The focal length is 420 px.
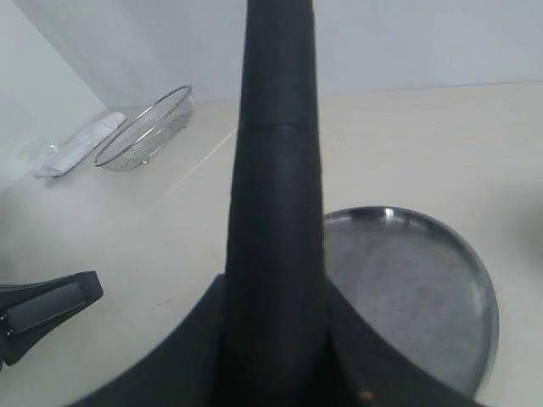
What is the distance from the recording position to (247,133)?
8.9 cm

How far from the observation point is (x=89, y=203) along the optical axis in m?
0.984

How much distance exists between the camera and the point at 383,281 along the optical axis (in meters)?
0.364

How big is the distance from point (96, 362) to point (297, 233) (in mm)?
515

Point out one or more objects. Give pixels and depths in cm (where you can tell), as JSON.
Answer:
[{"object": "plate", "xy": [416, 288], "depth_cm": 34.1}, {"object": "handle", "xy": [276, 170], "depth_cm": 8.4}, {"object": "wire mesh basket", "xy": [144, 126]}]

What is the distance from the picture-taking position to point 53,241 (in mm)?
924

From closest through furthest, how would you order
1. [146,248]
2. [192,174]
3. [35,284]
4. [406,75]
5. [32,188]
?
[35,284] → [406,75] → [146,248] → [192,174] → [32,188]

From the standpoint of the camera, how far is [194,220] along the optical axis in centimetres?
63.8

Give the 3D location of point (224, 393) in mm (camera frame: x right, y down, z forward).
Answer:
(-7, 32, 66)

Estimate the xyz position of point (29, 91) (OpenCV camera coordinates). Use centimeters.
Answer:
(-89.5, -35.7, 156.9)

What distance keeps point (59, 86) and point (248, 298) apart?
176.7 centimetres

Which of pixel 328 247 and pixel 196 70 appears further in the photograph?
pixel 196 70

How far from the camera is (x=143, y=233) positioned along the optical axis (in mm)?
700

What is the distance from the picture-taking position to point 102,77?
4.818 feet

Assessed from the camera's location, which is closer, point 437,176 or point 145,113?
point 437,176

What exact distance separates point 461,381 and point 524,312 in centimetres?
6.6

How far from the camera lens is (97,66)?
1410 millimetres

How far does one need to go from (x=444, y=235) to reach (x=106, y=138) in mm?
1279
